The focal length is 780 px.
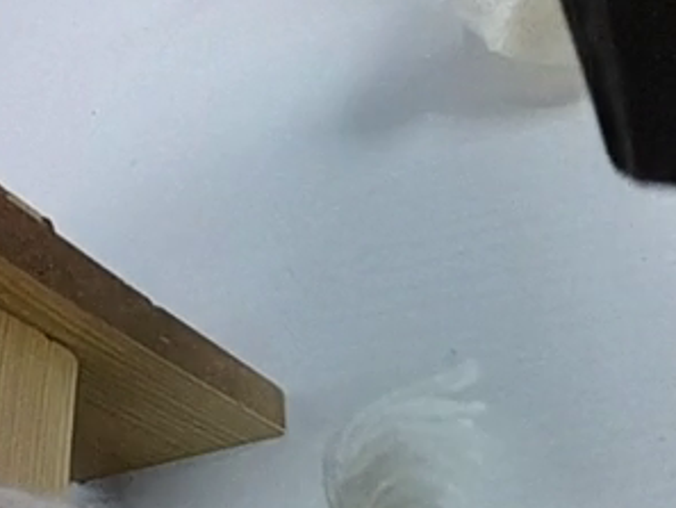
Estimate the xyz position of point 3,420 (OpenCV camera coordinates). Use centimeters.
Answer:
(-4.5, 2.1, 9.5)

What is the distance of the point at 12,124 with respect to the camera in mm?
277

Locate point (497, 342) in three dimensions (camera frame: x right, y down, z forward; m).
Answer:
(0.029, 0.016, 0.140)

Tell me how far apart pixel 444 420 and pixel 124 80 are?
0.170 m

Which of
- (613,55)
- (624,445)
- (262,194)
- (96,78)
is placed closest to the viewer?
(613,55)

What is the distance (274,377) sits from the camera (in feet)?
0.526

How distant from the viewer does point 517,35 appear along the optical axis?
152 mm

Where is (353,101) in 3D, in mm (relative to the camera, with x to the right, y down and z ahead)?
(3, -38, 190)

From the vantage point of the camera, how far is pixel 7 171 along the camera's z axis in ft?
0.856

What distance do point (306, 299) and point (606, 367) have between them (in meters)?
0.066

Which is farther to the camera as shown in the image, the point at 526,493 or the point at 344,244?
the point at 344,244

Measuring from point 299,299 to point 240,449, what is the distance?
34mm

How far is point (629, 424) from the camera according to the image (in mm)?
120

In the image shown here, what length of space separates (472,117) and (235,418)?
0.082 m

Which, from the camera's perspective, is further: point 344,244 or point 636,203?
point 344,244

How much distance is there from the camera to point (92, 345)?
114 mm

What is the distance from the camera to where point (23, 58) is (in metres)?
0.303

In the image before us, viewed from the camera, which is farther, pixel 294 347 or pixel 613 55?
pixel 294 347

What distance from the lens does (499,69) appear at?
0.567 feet

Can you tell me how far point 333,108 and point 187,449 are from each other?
3.52 inches

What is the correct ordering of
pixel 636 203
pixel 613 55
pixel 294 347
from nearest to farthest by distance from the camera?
pixel 613 55
pixel 636 203
pixel 294 347

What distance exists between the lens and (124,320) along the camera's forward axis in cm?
11.3

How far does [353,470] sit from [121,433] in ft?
0.151
